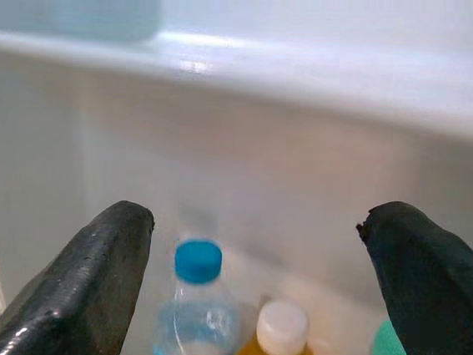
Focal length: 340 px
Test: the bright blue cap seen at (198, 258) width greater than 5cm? no
